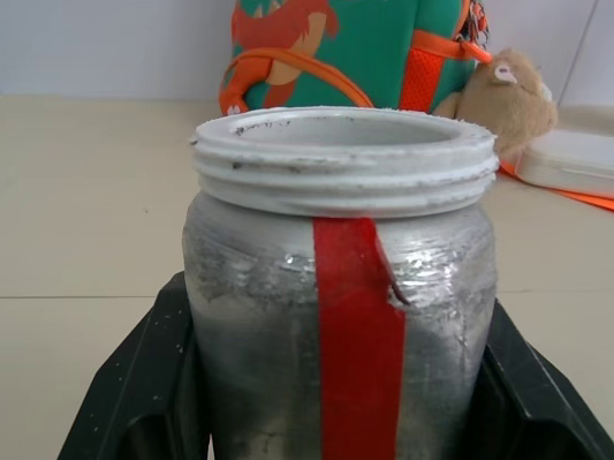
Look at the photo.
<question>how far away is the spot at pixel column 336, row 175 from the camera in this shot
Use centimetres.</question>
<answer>5 centimetres, roughly.</answer>
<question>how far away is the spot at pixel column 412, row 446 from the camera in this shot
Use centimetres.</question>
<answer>6 centimetres, roughly.</answer>
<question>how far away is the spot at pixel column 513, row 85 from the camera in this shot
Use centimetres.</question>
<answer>36 centimetres, roughly.</answer>
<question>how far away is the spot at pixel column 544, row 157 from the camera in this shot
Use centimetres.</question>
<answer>40 centimetres, roughly.</answer>
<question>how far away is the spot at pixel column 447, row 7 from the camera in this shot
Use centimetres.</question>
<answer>37 centimetres, roughly.</answer>
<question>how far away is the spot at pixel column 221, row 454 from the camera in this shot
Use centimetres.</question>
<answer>7 centimetres, roughly.</answer>
